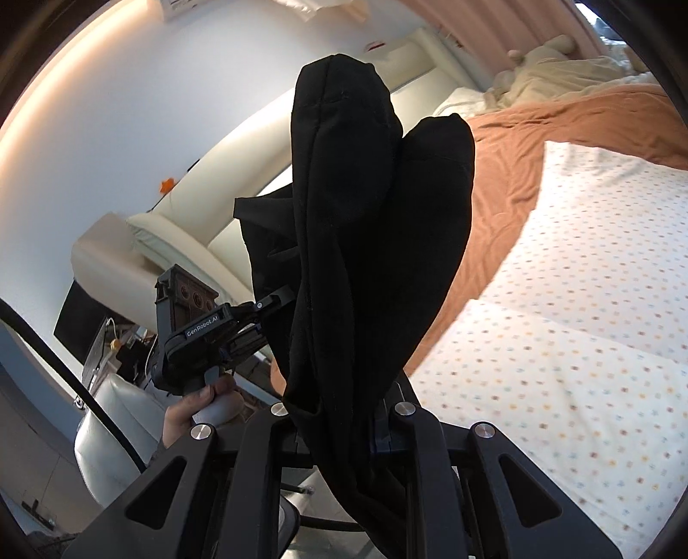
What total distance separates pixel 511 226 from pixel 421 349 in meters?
0.34

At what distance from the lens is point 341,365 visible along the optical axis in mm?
77

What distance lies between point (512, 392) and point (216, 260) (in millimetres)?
885

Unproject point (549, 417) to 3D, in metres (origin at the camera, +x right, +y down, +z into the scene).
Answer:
(0.230, 0.135, 0.215)

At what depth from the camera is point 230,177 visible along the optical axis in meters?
0.81

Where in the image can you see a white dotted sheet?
(581, 301)

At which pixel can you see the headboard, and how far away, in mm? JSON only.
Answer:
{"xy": [241, 172], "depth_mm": 823}

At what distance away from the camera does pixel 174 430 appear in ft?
0.65

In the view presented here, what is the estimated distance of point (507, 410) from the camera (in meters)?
0.26

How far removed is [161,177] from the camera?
0.87 m

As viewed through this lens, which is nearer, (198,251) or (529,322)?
(529,322)

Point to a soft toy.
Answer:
(546, 69)

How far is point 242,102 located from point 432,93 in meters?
0.88

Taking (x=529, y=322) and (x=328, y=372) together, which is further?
(x=529, y=322)

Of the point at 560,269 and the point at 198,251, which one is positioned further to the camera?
the point at 198,251

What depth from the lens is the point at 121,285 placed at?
740 millimetres

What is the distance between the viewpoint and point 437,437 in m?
0.07

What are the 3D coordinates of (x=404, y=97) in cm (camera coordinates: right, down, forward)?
(27.6, -88.3, 95.6)

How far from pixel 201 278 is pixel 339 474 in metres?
0.86

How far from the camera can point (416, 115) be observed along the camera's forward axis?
95.9 centimetres

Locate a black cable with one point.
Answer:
(86, 387)
